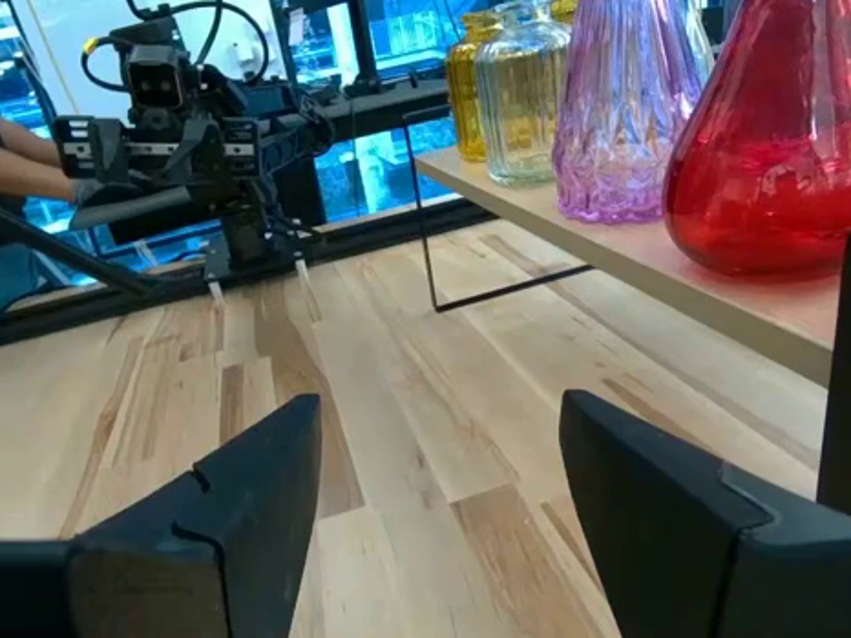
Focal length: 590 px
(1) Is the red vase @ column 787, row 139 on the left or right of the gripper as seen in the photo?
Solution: right
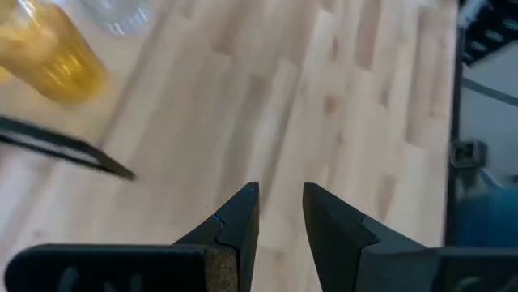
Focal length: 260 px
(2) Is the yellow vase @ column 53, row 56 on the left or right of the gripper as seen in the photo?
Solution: left
